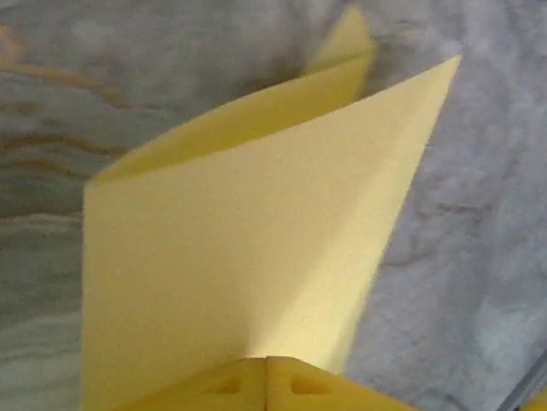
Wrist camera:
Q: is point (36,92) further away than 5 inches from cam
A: No.
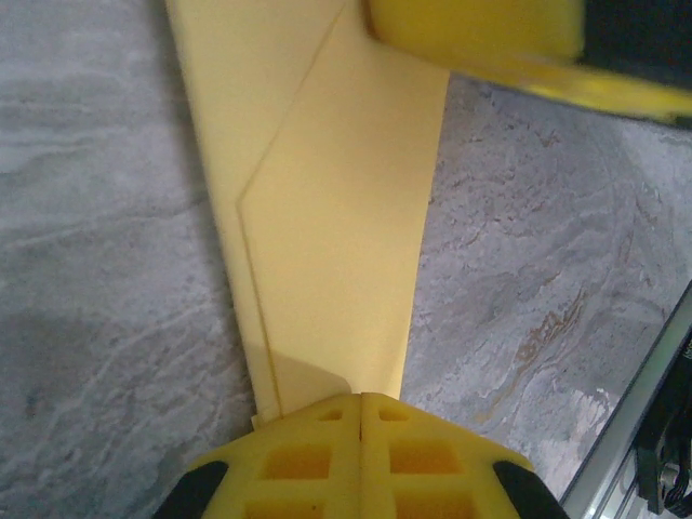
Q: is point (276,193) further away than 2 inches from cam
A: Yes.
